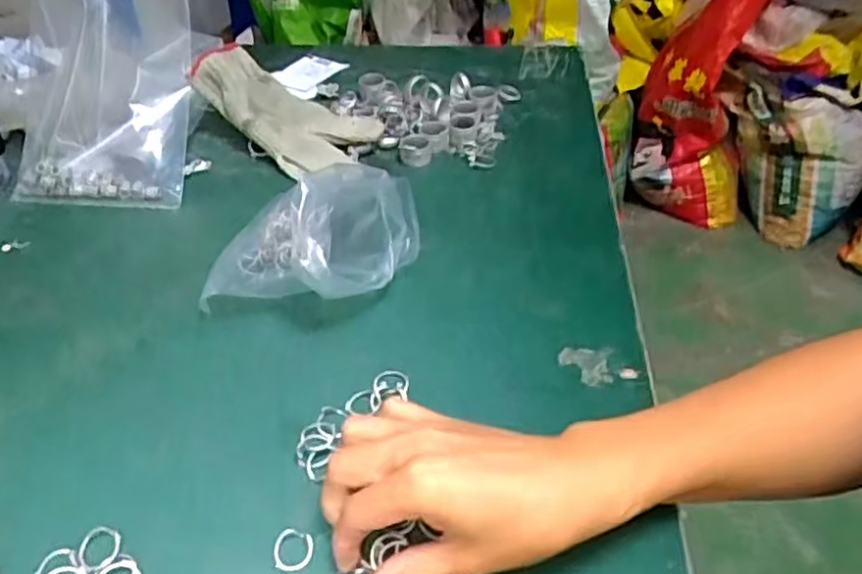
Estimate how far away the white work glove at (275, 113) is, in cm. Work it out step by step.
Opposite edges: (191, 75), (352, 161)
Actual size ≈ 16.6 cm
Size in pixels = √((352 - 191)² + (161 - 75)²) = 183 px
Focal length ≈ 690 px
Depth = focal length × actual size / size in pixels = 690 × 16.6 / 183 = 62.6 cm
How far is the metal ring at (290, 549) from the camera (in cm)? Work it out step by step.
Opposite edges: (292, 528), (292, 572)
Actual size ≈ 2.2 cm
Size in pixels = 572 - 528 = 44 px
Depth = focal length × actual size / size in pixels = 690 × 2.2 / 44 = 34.5 cm
